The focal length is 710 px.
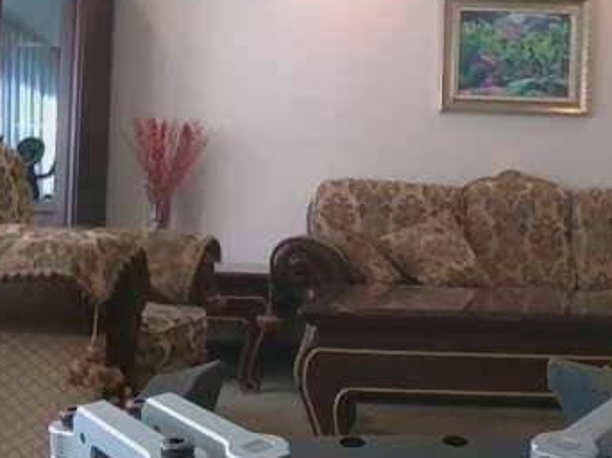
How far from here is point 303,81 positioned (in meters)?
3.777

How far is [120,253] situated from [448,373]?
31.33 inches

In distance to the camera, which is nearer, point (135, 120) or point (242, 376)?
point (242, 376)

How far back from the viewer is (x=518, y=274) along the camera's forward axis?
3324 mm

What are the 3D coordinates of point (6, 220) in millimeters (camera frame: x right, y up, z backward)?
(-896, 25, -2167)

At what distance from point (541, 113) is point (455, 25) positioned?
0.656m

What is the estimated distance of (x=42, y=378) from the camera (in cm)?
150.2

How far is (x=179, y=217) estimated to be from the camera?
3.778m

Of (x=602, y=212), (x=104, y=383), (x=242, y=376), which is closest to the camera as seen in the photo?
(x=104, y=383)

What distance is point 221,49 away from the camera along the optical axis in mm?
3816

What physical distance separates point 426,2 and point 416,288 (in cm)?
207.2

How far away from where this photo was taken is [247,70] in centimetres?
380.2

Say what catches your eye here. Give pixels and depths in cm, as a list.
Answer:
- table [582,331]: 162.1 cm

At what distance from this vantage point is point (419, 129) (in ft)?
12.212

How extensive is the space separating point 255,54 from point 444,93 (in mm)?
1040

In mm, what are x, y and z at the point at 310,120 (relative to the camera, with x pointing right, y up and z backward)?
(27, 580, -3770)

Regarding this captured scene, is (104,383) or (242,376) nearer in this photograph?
(104,383)

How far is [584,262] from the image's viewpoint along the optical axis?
3.314 metres
